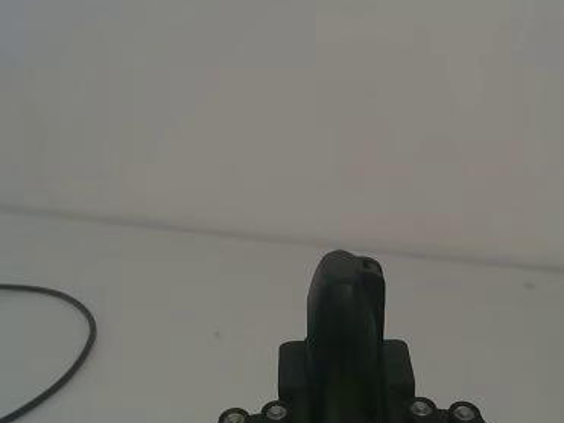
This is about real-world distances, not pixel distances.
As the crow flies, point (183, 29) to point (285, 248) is twenty-three centimetres.
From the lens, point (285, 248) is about sixty centimetres away.
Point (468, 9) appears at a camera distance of forty-nine centimetres.
